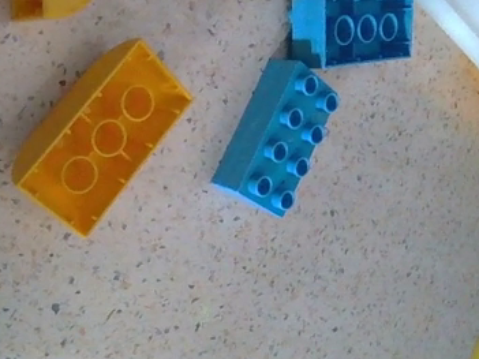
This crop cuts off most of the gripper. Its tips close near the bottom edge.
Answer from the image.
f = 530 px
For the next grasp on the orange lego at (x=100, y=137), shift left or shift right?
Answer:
left
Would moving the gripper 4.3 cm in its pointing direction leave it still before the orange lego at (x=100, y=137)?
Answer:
yes
